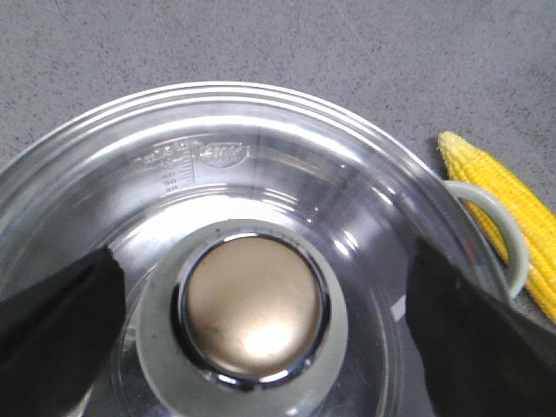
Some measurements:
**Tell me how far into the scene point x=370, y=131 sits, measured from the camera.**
21.8 centimetres or so.

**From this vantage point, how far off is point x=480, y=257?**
Its depth is about 19.9 centimetres.

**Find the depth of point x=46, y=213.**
Its depth is about 18.6 centimetres.

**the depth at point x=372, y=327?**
Its depth is about 24.5 centimetres.

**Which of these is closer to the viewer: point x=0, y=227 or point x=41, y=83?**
Going with point x=0, y=227.

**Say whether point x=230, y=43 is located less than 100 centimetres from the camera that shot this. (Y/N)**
Y

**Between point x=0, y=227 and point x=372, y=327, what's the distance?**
About 19.1 centimetres, straight-line.

